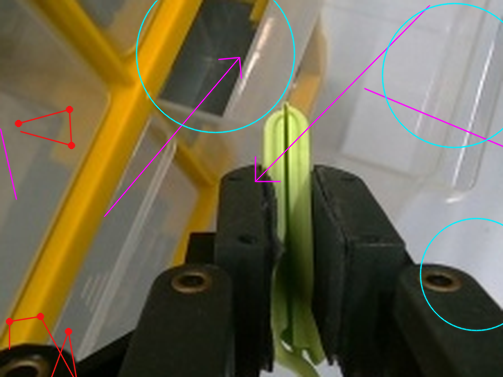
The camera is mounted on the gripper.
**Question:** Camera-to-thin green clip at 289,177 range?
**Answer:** 100 mm.

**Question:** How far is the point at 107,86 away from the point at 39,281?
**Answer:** 59 mm.

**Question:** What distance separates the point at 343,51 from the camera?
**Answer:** 380 mm.

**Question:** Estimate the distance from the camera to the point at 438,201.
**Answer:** 335 mm.

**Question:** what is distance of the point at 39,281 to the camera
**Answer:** 136 mm.

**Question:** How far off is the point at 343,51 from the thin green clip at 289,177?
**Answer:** 305 mm.

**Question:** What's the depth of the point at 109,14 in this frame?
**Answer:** 136 mm.

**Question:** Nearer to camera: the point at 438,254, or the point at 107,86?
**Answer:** The point at 107,86.

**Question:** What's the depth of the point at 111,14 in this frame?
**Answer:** 137 mm.

